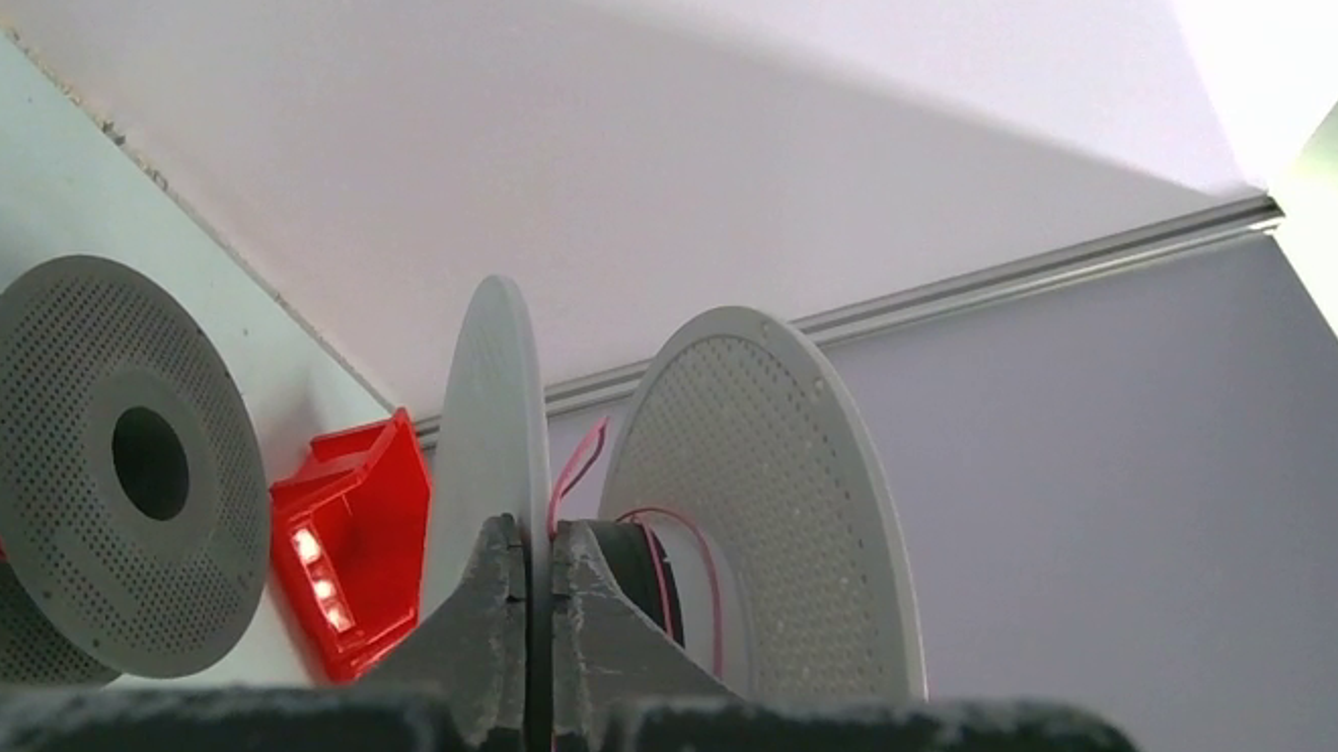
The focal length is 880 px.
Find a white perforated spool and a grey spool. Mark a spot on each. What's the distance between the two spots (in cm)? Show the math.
White perforated spool: pixel (742, 448), depth ≈ 19.5 cm
Grey spool: pixel (110, 424), depth ≈ 38.3 cm
Difference across the image ≈ 23.8 cm
Depth difference = 38.3 - 19.5 = 18.8 cm
Total distance = sqrt(difference across the image^2 + depth difference^2) = sqrt(23.8^2 + 18.8^2) = 30.3 cm
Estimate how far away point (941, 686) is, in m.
0.815
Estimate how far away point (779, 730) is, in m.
0.034
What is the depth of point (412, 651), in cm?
9.1
